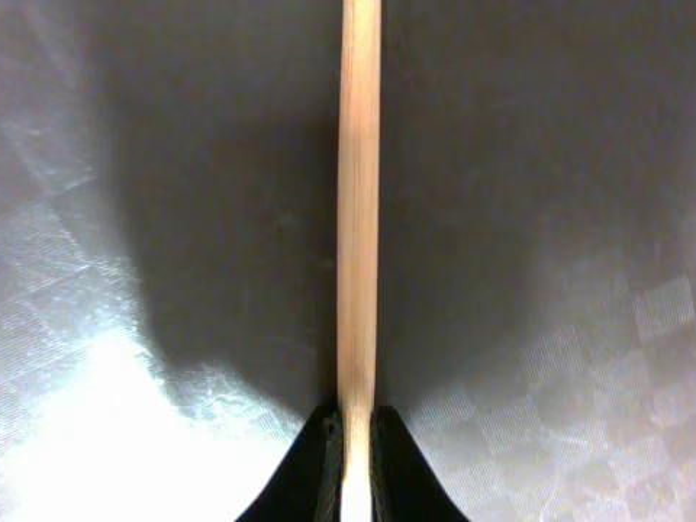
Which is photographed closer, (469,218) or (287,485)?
(287,485)

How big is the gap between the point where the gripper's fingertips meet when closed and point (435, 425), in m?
0.017

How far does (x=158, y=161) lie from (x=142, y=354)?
0.035m

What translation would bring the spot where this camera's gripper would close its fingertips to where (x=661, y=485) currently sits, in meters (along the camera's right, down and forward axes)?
(0.074, 0.019, 0.014)

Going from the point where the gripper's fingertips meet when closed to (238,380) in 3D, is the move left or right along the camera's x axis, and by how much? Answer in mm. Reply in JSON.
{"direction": "left", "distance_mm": 21}

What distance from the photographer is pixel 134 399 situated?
0.088 meters

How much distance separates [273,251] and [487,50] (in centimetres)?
4.7

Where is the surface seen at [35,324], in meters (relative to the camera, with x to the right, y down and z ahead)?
(-0.054, 0.011, 0.081)

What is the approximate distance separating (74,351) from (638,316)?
10.7 centimetres

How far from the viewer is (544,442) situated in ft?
0.330

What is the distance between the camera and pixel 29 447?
89 millimetres

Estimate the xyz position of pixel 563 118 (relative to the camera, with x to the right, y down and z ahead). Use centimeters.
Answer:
(3.6, -2.4, 7.8)

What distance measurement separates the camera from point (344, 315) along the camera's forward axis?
8.6cm

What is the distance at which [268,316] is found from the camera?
8.5 cm

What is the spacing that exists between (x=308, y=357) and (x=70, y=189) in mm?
49

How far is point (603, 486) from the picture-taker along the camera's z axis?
0.351ft

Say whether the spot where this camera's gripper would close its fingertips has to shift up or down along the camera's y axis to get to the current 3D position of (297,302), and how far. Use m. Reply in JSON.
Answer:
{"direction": "up", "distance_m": 0.026}

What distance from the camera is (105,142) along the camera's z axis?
0.236ft

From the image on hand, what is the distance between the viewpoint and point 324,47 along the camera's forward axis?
0.232 ft

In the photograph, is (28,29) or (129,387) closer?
(28,29)

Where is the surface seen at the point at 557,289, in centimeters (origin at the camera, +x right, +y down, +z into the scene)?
(4.0, 0.5, 8.8)

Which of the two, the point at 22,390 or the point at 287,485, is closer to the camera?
the point at 287,485

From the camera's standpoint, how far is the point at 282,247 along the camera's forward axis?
0.081 metres

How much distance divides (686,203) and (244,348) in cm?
8.5

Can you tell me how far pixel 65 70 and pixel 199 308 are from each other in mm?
41
